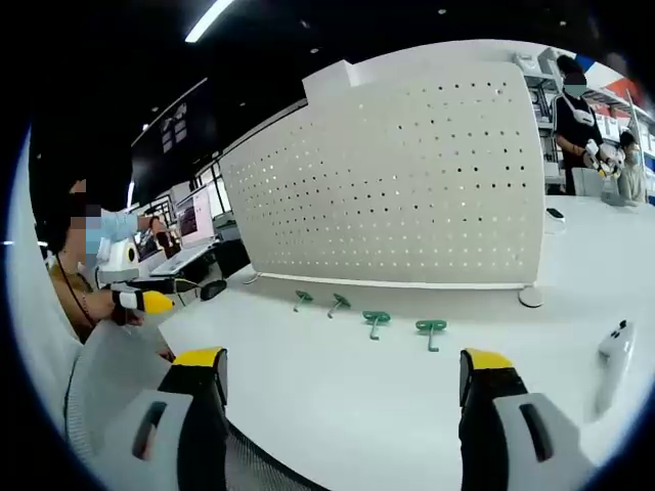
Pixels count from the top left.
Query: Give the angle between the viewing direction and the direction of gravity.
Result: Around 72 degrees.
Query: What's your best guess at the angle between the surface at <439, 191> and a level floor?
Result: Around 90 degrees.
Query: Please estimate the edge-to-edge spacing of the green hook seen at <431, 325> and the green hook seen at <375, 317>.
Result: Around 4.9 cm.
